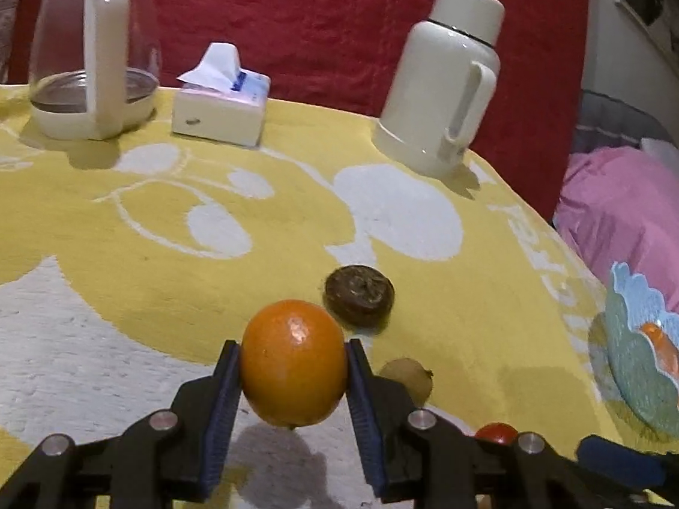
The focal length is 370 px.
What camera-frame translation would place the tissue box located at column 204, row 113 exactly where the orange round fruit located at column 290, row 348 is (left/right, up/down, forward/back)?
[A] left: 8.8 cm; down: 17.0 cm; back: 24.0 cm [B] left: 8.8 cm; up: 17.0 cm; back: 24.0 cm [C] right: 8.8 cm; up: 17.0 cm; back: 24.0 cm [D] right: 8.8 cm; down: 17.0 cm; back: 24.0 cm
Answer:
D
Is the dark round fruit located at column 357, row 294 less than 2 cm wide from edge to edge?
[A] Yes [B] No
Answer:
B
If the tissue box located at column 204, row 113 stays put, does the dark round fruit located at column 357, row 294 need a nudge closer to the camera or farther from the camera to meet it?
[A] farther [B] closer
Answer:
A
